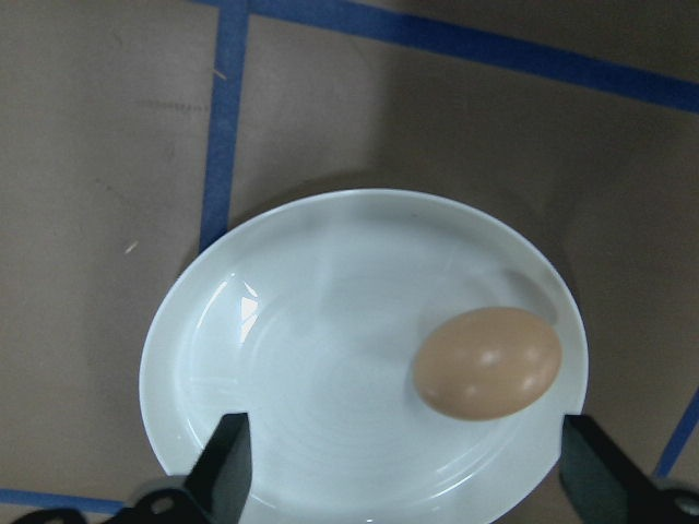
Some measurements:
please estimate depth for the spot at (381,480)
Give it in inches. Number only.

9.9

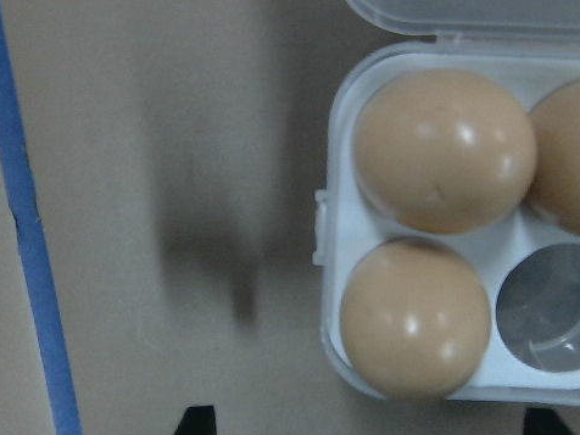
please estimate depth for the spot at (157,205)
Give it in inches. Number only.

7.7

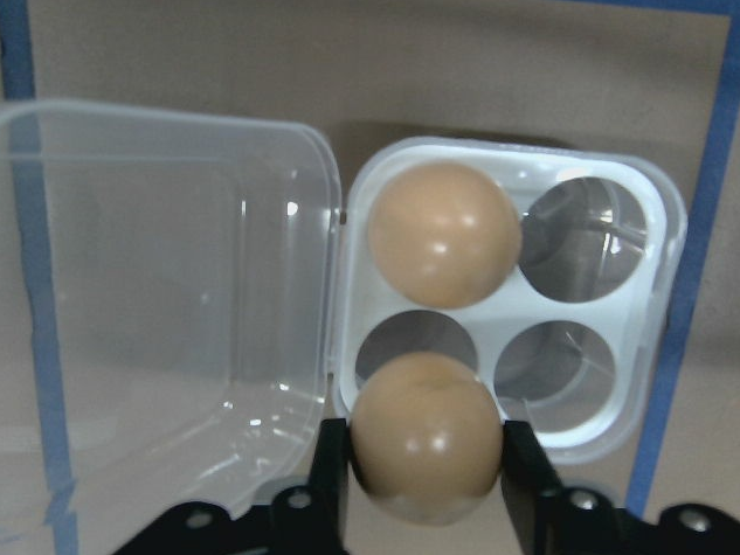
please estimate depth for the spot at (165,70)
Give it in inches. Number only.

7.0

